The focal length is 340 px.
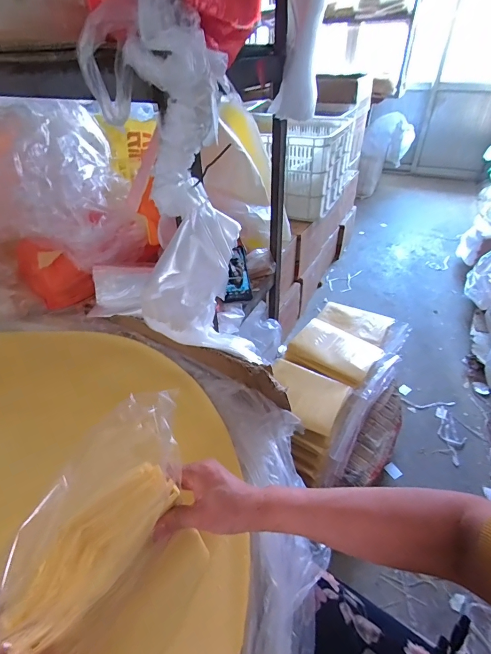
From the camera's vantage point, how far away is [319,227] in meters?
1.48

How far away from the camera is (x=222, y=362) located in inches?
24.10

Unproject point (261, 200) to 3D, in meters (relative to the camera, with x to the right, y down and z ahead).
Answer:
(0.047, -0.365, 0.987)

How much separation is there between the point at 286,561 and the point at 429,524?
0.22 metres

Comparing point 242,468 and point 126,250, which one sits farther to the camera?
point 126,250

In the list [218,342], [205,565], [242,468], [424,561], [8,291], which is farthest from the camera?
[8,291]

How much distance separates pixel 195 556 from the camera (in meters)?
0.44

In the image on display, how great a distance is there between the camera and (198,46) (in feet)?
1.16

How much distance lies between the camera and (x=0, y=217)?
746 mm

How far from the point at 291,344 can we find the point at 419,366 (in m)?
0.72

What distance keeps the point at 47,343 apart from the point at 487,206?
7.019 ft

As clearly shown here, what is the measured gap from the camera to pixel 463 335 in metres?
1.43

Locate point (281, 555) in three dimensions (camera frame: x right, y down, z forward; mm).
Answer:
(47, 301, 453)

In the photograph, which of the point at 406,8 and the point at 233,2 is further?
the point at 406,8

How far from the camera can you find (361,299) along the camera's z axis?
173.9 centimetres

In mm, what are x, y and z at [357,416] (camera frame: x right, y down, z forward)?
(262, 209, 801)

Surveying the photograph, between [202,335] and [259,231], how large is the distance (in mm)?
446

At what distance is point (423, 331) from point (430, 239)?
856 millimetres

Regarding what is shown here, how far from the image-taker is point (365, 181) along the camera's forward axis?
102.58 inches

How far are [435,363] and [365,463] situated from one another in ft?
2.04

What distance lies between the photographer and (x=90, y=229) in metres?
0.72

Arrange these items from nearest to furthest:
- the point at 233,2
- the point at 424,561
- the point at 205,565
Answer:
the point at 424,561
the point at 233,2
the point at 205,565

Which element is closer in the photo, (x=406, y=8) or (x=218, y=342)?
(x=218, y=342)
